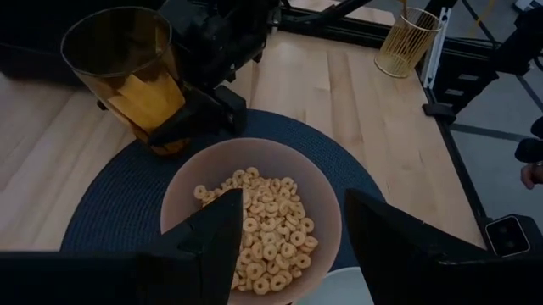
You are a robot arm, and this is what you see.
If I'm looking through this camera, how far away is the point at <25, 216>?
28.6 centimetres

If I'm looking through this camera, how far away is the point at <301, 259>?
27.6 centimetres

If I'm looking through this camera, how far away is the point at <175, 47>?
26.6 centimetres

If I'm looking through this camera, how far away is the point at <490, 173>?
165.7 centimetres

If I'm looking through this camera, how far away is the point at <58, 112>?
36.9 centimetres

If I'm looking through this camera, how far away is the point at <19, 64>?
37.3 centimetres

